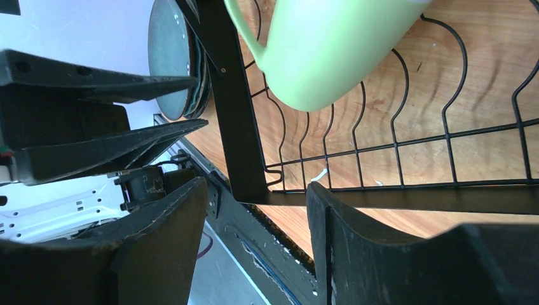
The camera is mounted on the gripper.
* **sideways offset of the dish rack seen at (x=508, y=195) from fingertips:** 0.147 m to the right
